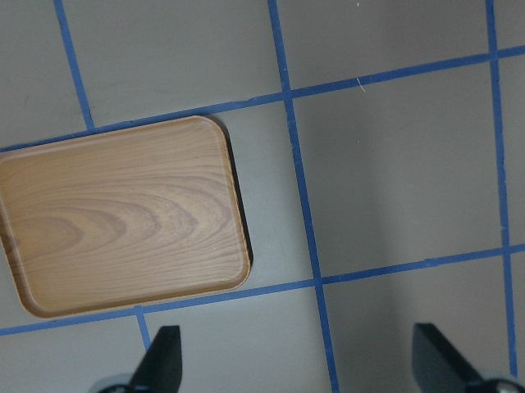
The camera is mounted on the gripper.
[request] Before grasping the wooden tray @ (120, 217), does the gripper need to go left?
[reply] yes
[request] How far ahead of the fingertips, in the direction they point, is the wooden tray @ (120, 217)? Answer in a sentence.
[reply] The approach depth from the fingertips to the wooden tray @ (120, 217) is about 0.324 metres.
